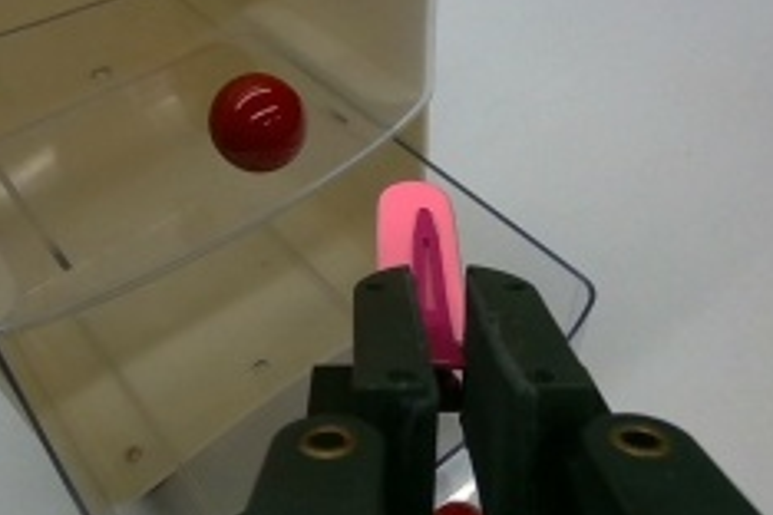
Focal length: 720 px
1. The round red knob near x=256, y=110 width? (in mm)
17 mm.
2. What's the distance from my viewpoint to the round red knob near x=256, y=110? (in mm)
123 mm.
